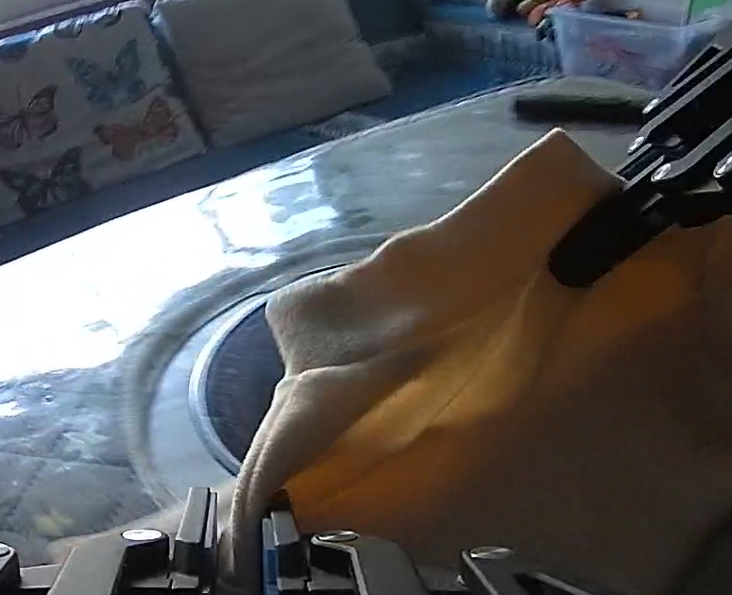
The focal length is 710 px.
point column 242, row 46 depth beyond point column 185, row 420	1.584 meters
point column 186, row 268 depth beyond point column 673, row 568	0.286 meters
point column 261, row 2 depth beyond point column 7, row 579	1.905 meters
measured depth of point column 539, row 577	0.087 meters
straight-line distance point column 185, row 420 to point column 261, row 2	1.889 meters
